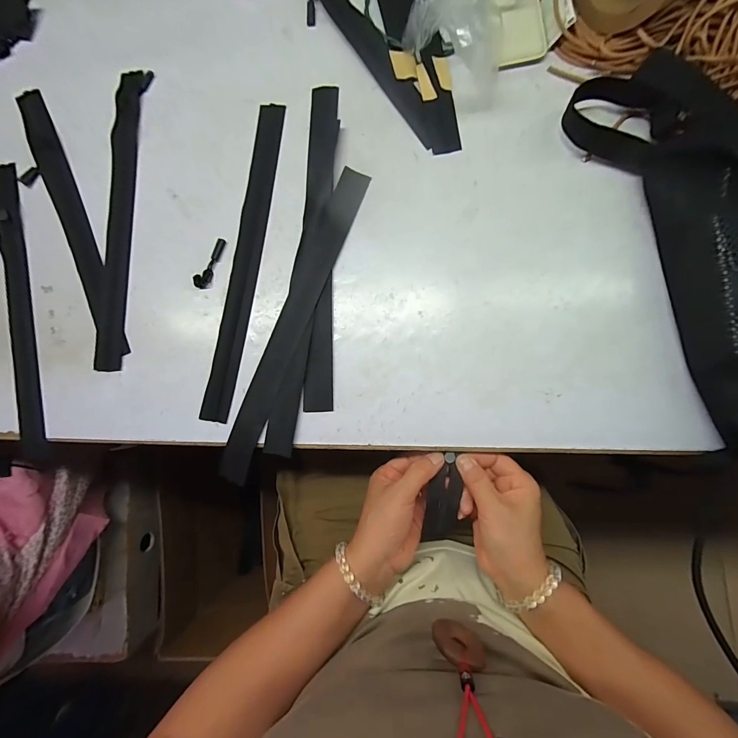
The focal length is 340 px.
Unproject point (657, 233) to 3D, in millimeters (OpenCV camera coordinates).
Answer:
(274, -129, 322)

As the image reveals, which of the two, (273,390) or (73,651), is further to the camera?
(73,651)

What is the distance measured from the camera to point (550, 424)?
0.324 m

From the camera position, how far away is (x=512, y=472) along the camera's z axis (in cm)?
32.7

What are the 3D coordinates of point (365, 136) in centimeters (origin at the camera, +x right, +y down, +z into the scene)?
(-0.3, -25.2, 36.7)

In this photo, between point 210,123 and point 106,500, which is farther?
point 106,500

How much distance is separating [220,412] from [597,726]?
1.174ft

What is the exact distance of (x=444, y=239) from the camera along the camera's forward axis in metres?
0.347

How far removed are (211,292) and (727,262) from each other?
18.45 inches

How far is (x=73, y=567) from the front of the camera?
551 mm

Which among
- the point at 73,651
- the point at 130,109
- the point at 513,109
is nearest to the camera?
the point at 513,109

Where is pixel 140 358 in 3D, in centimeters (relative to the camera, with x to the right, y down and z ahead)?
(-25.2, -1.2, 37.4)

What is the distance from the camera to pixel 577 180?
1.115 ft

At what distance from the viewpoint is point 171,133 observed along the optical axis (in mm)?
390

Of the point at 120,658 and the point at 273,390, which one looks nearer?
the point at 273,390

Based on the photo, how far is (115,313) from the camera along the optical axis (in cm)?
37.6

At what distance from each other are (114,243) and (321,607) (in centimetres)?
44.2

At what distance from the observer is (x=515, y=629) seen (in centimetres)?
29.0

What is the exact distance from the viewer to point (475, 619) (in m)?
0.285

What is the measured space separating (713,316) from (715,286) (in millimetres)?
25

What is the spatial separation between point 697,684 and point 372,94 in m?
1.623

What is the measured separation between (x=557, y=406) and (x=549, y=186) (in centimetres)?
22.2

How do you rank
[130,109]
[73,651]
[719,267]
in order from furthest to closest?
1. [73,651]
2. [130,109]
3. [719,267]
